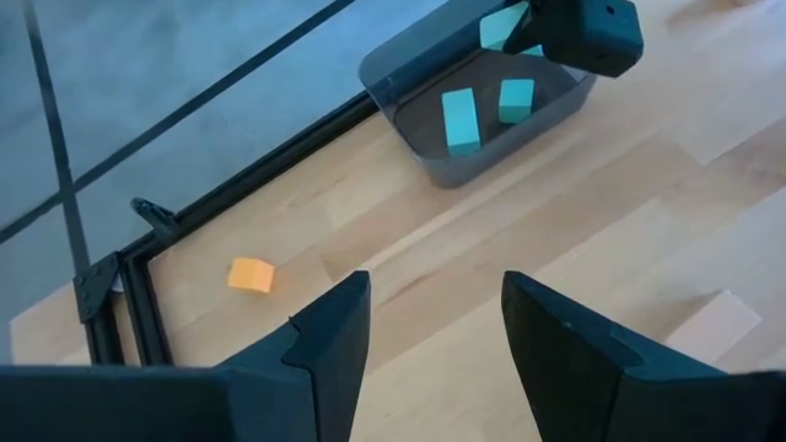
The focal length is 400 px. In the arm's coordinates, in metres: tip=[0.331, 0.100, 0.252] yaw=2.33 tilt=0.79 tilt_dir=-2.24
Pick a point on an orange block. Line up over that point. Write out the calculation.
Orange block: pixel (251, 275)
Going straight down, the gripper lands at: (455, 371)
Offset right in the picture ≈ -0.191 m
Offset up in the picture ≈ 0.090 m
Picture right, in the arm's axes = (cos(yaw), sin(yaw)) = (cos(2.33), sin(2.33)) = (-0.688, 0.725)
Picture up, in the arm's axes = (-sin(yaw), cos(yaw)) = (-0.725, -0.688)
Move = offset right × picture right + offset up × picture up = -0.191 × (-0.688, 0.725) + 0.090 × (-0.725, -0.688) = (0.066, -0.200) m
New position = tip + move = (0.331, 0.100) + (0.066, -0.200) = (0.397, -0.100) m
Length of the move = √(0.066² + (-0.200)²) = 0.211 m
Lined up already (within 0.02 m)? 0.211 ≥ 0.02, so no
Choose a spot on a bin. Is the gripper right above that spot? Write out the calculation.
Bin: pixel (405, 111)
Going straight down, the gripper lands at: (455, 371)
Offset right in the picture ≈ -0.035 m
Offset up in the picture ≈ 0.271 m
Picture right, in the arm's axes = (cos(yaw), sin(yaw)) = (cos(2.33), sin(2.33)) = (-0.688, 0.725)
Picture up, in the arm's axes = (-sin(yaw), cos(yaw)) = (-0.725, -0.688)
Move = offset right × picture right + offset up × picture up = -0.035 × (-0.688, 0.725) + 0.271 × (-0.725, -0.688) = (-0.172, -0.212) m
New position = tip + move = (0.331, 0.100) + (-0.172, -0.212) = (0.159, -0.112) m
Length of the move = √((-0.172)² + (-0.212)²) = 0.273 m
Lined up (within 0.02 m)? 0.273 ≥ 0.02, so no
